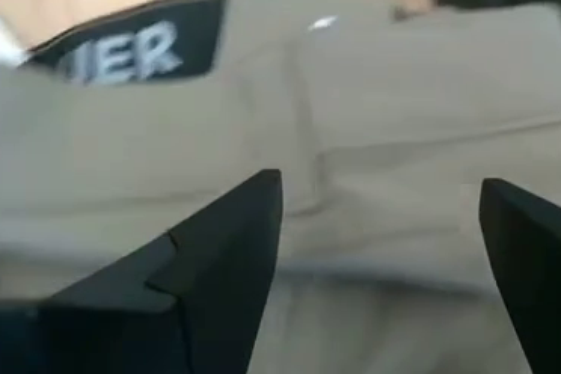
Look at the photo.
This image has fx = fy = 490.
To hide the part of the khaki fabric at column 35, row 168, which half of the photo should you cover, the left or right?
Left
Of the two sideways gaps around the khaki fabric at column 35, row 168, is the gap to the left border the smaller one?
Yes
